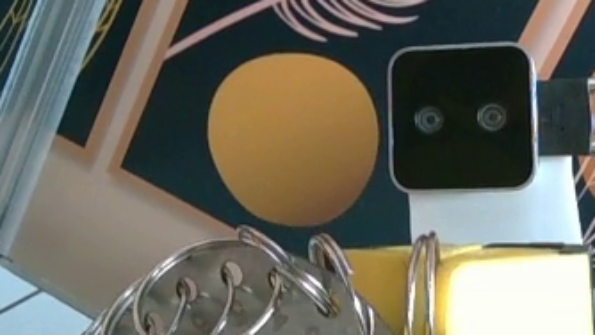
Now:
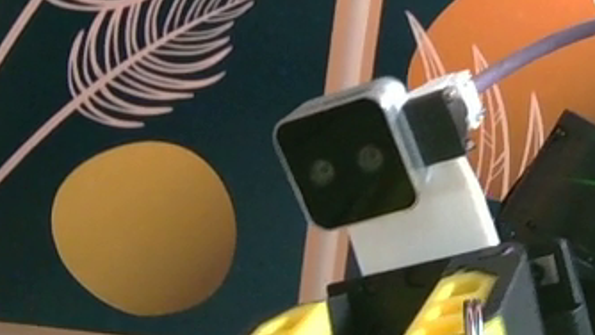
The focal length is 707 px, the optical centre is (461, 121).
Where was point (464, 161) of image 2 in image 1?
moved
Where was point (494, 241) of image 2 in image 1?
moved
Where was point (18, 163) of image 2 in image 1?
[205, 37]
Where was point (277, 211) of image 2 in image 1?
hidden
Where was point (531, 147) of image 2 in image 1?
out of view
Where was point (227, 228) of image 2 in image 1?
[365, 164]
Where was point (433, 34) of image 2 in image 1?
out of view
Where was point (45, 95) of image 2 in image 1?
out of view
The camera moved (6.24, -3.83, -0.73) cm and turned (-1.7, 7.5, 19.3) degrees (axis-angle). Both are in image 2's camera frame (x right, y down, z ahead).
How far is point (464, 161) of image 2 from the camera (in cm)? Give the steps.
Match in image 1: it moved, so can't triangulate
Estimated depth: about 23.6 cm
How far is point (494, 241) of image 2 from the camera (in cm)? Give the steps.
Match in image 1: it moved, so can't triangulate
Estimated depth: about 23.9 cm
